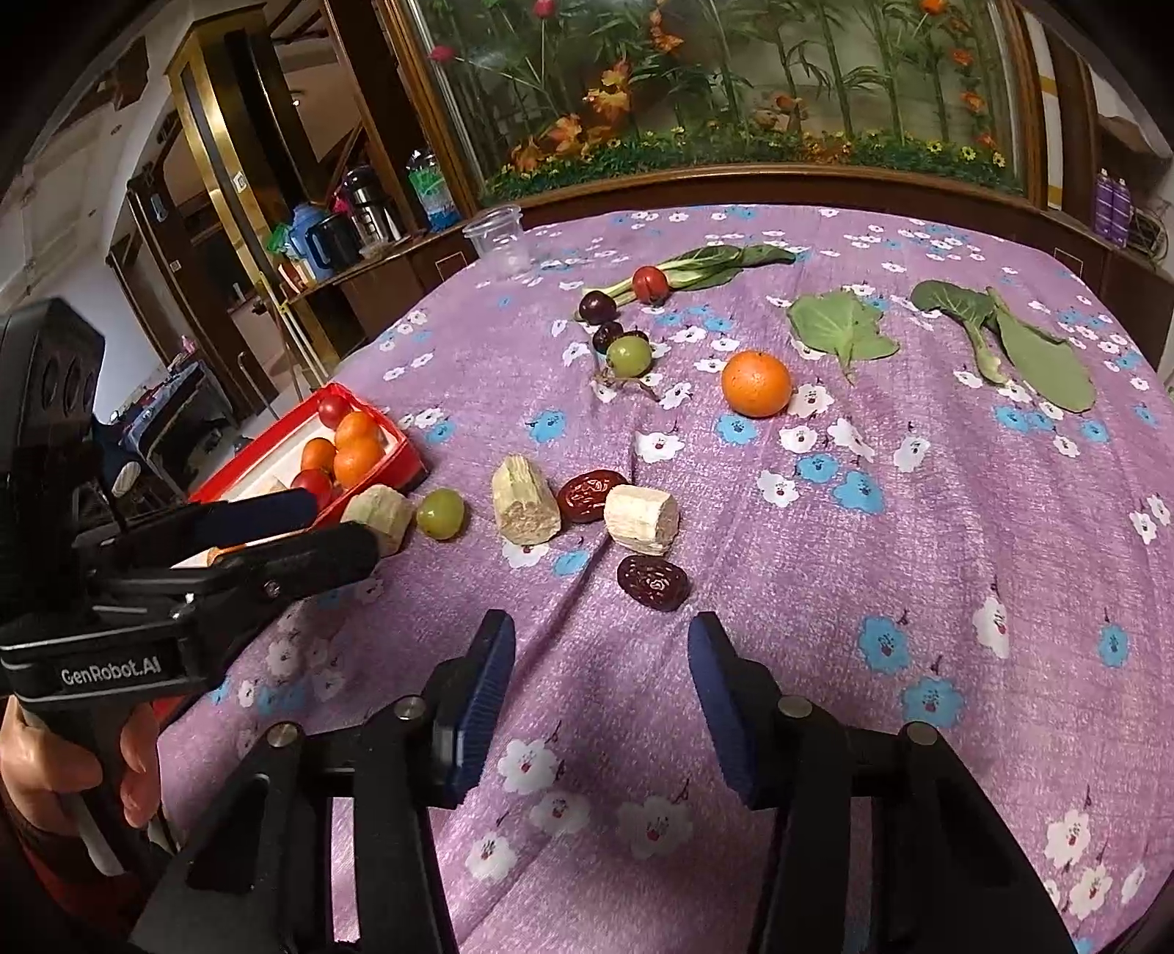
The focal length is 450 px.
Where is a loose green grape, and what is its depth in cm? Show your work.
Pixel: (441, 514)
Opposite edges: (438, 541), (446, 488)
Span in pixels = sqrt((446 - 438)^2 + (541 - 488)^2) = 54 px
Real span: about 2.7 cm
Distance = focal length * real span / span in pixels = 450 * 2.7 / 54 = 22.5 cm
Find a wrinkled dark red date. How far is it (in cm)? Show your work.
Pixel: (651, 582)
Opposite edges: (620, 563), (686, 600)
Span in pixels = sqrt((686 - 620)^2 + (600 - 563)^2) = 76 px
Real span: about 2.8 cm
Distance = focal length * real span / span in pixels = 450 * 2.8 / 76 = 16.6 cm
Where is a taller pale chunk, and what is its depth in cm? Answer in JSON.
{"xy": [523, 500], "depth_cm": 18.5}
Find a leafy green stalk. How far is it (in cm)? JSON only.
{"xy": [705, 263], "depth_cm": 36.2}
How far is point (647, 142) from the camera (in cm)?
98.5
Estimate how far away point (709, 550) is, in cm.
17.8
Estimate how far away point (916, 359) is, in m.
0.222
